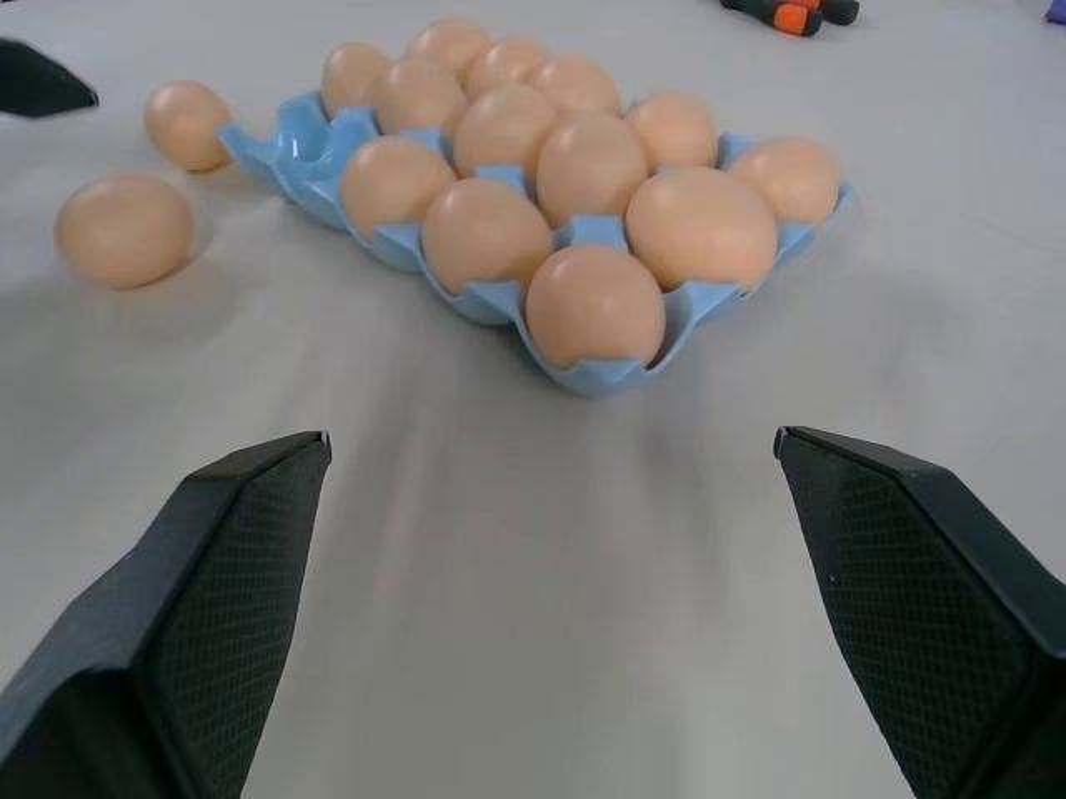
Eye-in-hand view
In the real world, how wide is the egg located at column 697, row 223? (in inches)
1.9 in.
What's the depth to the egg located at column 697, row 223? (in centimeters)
20.6 cm.
